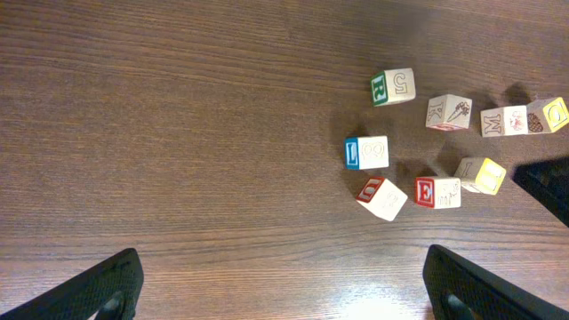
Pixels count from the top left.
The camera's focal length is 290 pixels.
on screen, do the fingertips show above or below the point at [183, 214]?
below
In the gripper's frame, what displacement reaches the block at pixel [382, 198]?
right 9.3 cm, down 8.1 cm and forward 16.0 cm
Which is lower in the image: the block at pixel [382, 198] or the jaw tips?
the jaw tips
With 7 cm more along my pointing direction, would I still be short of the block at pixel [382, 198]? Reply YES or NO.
YES
